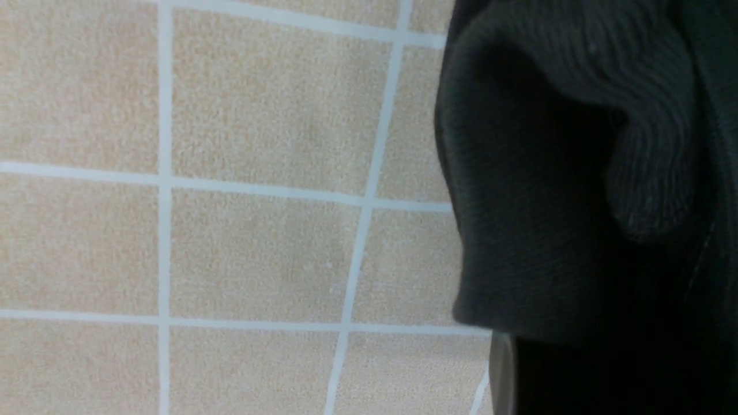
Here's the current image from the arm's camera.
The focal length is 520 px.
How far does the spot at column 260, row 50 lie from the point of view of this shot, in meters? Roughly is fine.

Looks like 0.12 m.

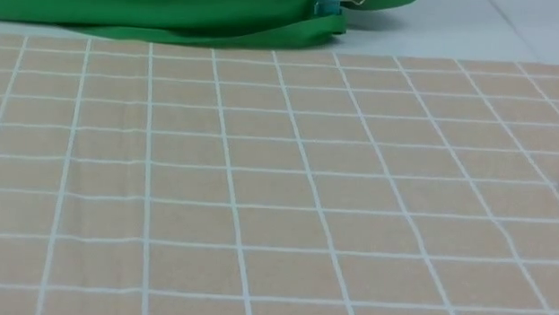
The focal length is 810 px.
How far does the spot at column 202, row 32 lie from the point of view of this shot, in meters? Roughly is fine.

Looks like 0.63 m.

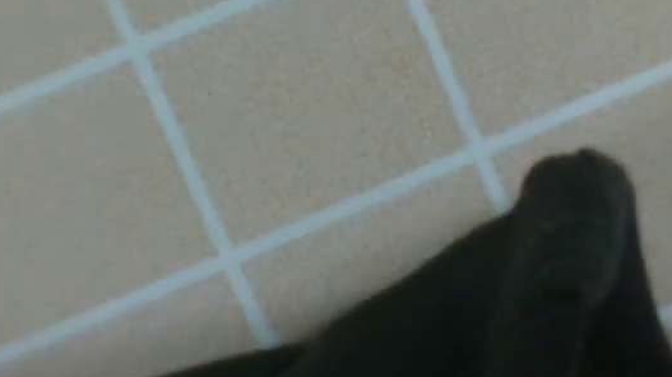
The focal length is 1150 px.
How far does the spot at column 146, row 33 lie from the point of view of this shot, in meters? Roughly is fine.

Looks like 0.21 m.

